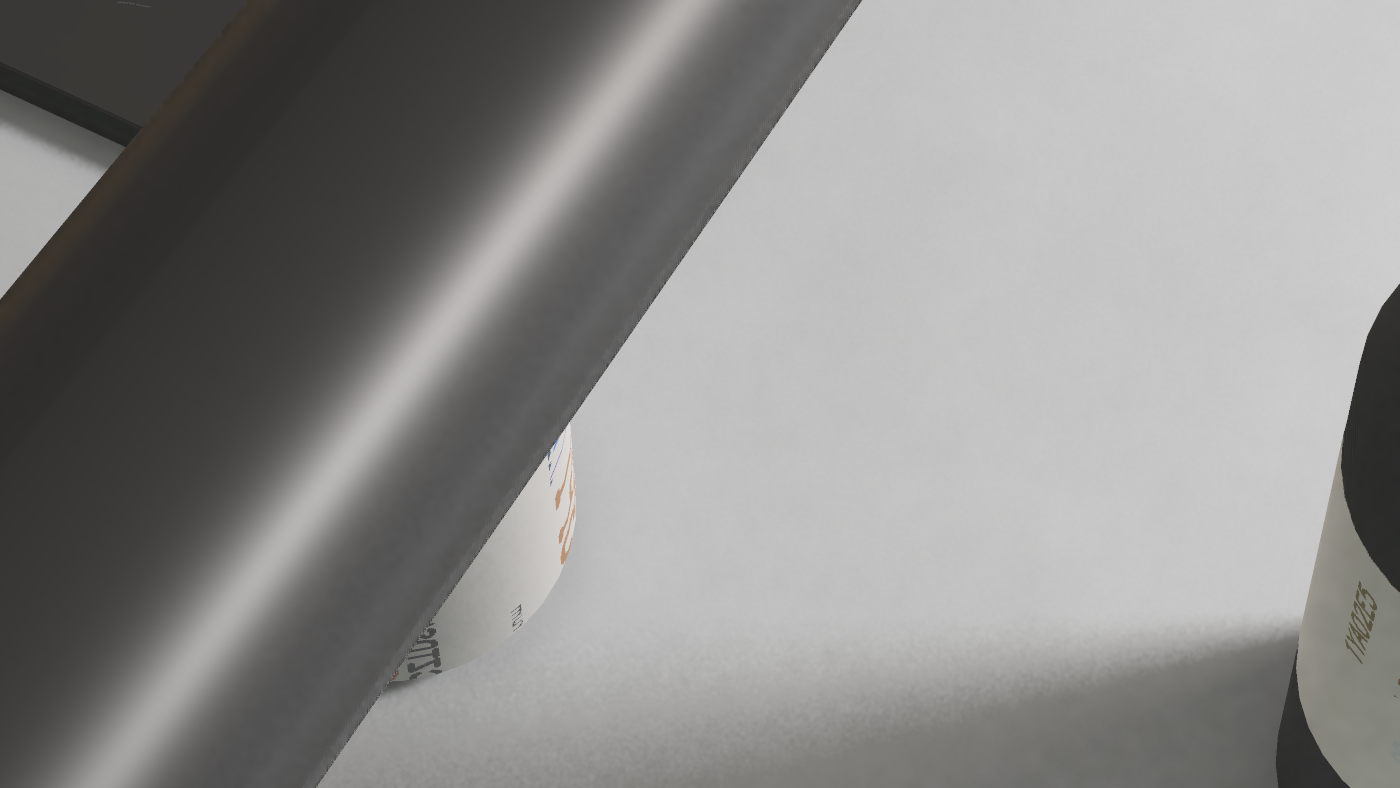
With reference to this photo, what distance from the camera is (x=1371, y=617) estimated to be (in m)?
0.771

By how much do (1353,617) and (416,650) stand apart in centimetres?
16.8

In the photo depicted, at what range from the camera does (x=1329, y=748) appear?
0.820 metres

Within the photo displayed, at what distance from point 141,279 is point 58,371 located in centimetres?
1.1

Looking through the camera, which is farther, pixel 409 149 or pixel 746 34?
pixel 746 34

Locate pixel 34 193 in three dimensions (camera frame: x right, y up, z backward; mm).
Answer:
(-120, 36, -921)

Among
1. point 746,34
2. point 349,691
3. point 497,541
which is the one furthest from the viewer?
point 497,541

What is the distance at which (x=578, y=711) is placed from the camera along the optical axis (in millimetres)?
874

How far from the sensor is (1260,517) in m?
0.888

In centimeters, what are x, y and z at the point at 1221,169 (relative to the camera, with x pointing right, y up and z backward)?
(9.4, 4.0, -91.9)

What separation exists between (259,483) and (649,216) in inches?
2.12

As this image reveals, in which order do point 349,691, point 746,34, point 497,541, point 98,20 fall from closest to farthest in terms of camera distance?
point 349,691 < point 746,34 < point 497,541 < point 98,20

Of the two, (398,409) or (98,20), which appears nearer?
(398,409)

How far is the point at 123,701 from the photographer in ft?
1.218

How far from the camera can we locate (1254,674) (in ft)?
2.870

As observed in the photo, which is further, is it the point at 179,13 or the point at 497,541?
the point at 179,13

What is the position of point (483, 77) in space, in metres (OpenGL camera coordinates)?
(-0.018, 0.026, -0.415)

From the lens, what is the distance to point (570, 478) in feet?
2.841

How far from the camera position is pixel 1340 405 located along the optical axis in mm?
898

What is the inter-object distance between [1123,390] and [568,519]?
0.338ft

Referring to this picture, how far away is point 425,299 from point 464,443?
1.2cm

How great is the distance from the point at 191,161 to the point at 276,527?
37mm

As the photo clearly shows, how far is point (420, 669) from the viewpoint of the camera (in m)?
0.867
